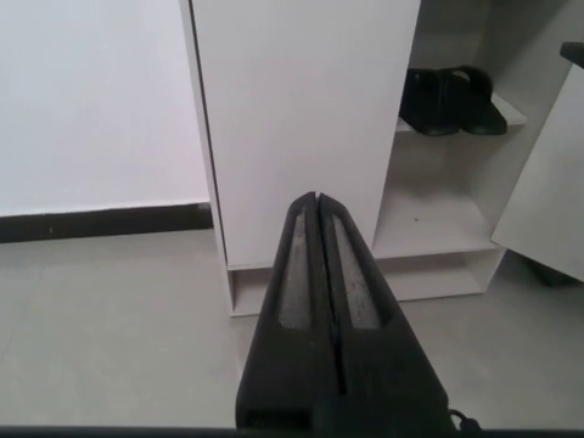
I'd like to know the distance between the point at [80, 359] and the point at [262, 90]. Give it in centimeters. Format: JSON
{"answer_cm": 49.8}
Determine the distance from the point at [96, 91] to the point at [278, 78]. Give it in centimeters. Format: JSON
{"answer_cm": 37.3}
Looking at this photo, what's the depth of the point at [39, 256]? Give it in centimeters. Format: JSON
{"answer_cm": 74.1}
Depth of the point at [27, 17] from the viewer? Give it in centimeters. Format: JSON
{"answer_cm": 55.8}
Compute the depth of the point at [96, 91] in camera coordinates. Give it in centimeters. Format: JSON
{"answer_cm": 62.8}
